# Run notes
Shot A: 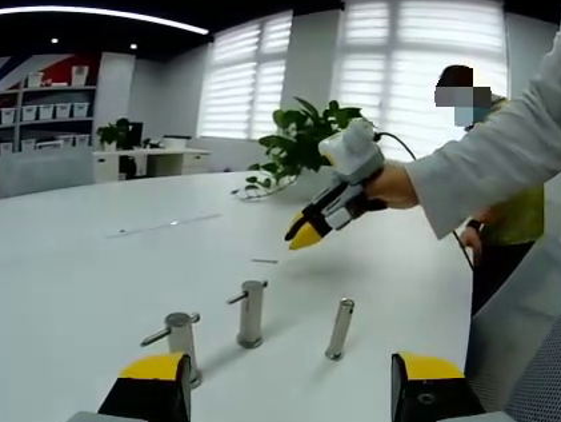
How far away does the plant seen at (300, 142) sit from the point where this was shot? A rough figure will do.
Roughly 0.92 metres
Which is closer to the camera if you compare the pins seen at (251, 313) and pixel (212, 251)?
The pins seen at (251, 313)
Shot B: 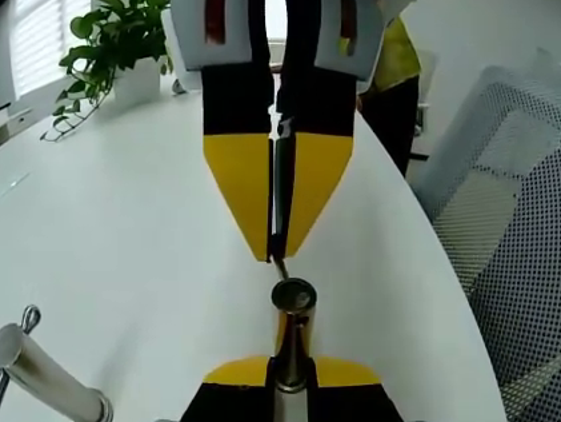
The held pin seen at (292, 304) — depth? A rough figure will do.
Roughly 0.08 metres
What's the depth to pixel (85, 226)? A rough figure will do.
Roughly 0.21 metres
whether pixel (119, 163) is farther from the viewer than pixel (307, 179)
Yes
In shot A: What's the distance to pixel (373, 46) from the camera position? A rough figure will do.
Roughly 2.34 metres
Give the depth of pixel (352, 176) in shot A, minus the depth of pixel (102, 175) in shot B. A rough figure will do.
0.06 metres
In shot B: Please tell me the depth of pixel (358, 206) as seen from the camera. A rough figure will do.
Roughly 0.23 metres
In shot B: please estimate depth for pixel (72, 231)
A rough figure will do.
Roughly 0.20 metres
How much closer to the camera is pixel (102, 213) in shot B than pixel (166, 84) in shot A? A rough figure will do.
4.49 metres
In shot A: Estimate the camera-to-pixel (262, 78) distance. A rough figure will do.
Roughly 3.33 metres
